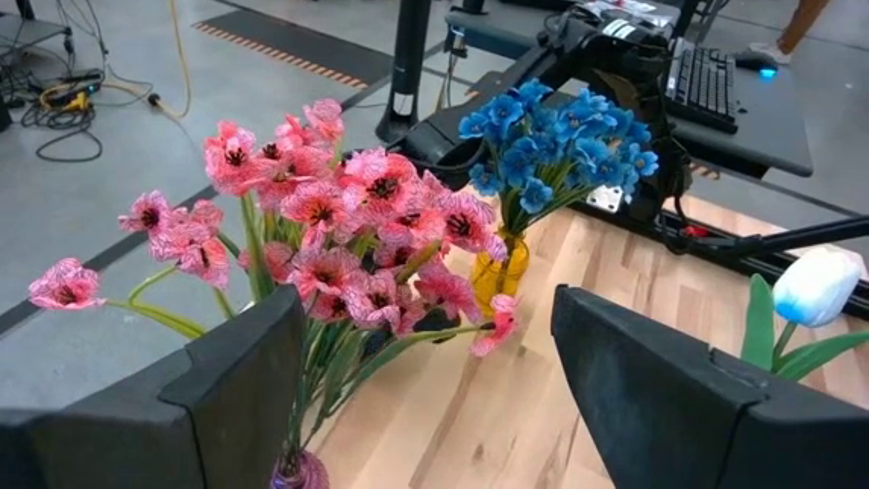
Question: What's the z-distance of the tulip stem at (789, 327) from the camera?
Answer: 11.7 inches.

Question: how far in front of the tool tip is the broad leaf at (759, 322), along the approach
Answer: 6.6 inches.

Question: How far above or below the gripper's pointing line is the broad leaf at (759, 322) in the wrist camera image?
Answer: Down by 4.2 inches.

